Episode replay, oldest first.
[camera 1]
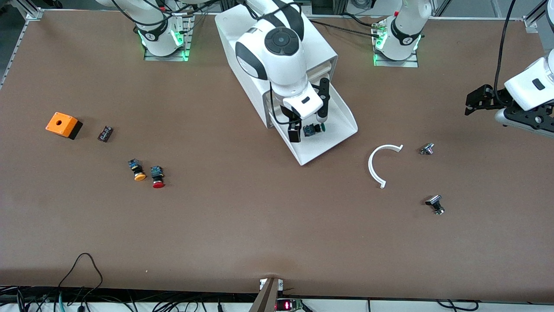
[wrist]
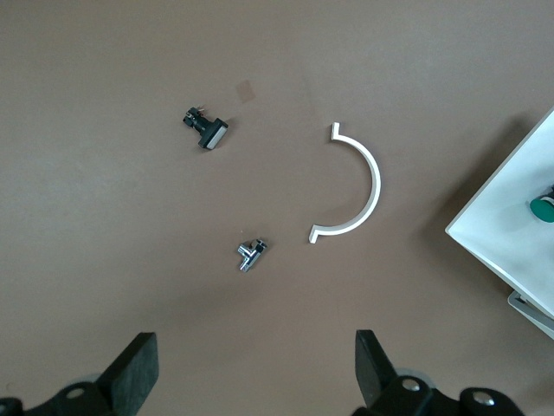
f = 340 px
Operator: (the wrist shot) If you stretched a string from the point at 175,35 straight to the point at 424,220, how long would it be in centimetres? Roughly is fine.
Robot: 50 cm
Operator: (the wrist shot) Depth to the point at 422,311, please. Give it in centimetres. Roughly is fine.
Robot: 59 cm
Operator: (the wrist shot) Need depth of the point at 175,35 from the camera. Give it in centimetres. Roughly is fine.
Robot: 51 cm
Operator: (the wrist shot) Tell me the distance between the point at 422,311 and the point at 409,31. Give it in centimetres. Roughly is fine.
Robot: 46 cm
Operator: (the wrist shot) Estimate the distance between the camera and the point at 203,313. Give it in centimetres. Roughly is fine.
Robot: 59 cm
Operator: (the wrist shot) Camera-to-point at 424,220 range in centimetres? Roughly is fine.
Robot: 56 cm
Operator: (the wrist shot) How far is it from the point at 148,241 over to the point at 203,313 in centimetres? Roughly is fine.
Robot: 16 cm
